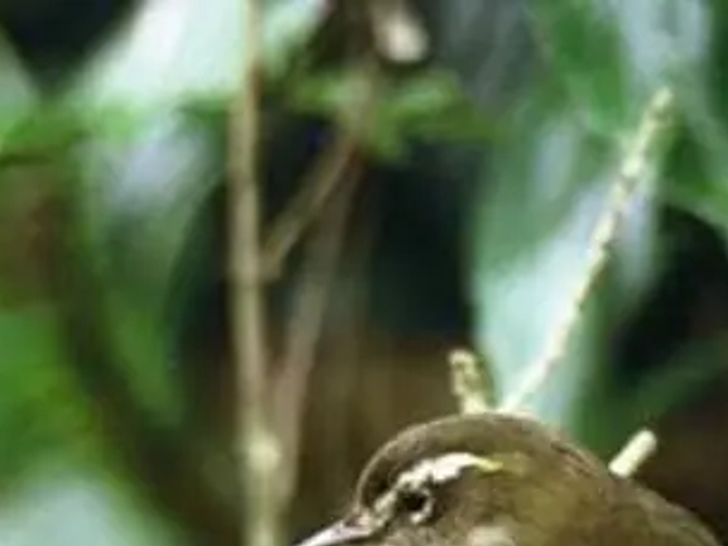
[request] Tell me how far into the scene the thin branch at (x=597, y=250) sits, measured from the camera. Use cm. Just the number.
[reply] 66.4
